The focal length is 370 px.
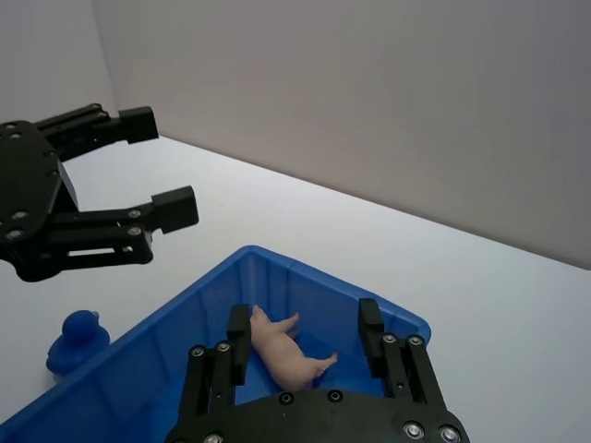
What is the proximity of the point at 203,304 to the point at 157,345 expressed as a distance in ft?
0.16

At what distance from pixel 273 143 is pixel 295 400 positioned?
21.18 inches

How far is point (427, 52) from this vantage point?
428 millimetres

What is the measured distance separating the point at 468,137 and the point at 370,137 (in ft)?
0.42

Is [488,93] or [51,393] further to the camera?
[488,93]

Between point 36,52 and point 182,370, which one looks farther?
point 36,52

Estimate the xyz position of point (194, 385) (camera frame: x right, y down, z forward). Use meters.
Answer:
(-0.037, 0.061, 0.135)

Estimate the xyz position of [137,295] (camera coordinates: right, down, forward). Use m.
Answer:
(-0.170, 0.080, 0.391)

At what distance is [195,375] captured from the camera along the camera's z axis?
140 millimetres

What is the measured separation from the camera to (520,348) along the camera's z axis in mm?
339

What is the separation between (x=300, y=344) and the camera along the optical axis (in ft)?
1.10

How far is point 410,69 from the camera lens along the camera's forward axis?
446 millimetres

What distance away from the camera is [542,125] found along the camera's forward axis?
0.40 m

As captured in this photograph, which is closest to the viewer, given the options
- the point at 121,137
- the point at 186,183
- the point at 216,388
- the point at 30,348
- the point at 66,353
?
the point at 216,388

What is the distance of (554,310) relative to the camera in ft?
1.24

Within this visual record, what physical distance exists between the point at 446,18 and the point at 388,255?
0.912 feet

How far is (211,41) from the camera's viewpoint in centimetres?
58.1
